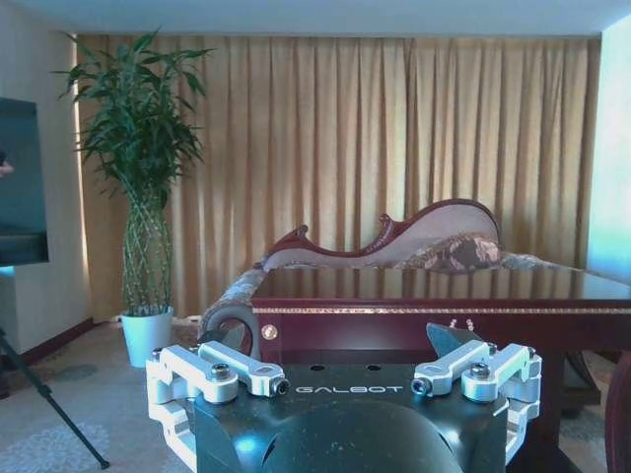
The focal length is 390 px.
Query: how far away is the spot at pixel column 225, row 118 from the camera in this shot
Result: From where the picture was taken, the spot at pixel column 225, row 118 is about 313.4 cm away.
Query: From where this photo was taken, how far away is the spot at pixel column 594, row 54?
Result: The z-distance from the camera to the spot at pixel column 594, row 54 is 314.4 cm.
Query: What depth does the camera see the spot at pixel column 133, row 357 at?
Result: The camera is separated from the spot at pixel column 133, row 357 by 251.2 cm.
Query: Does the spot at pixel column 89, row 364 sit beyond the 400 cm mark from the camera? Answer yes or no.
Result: no
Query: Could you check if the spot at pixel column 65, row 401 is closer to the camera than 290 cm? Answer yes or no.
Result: yes
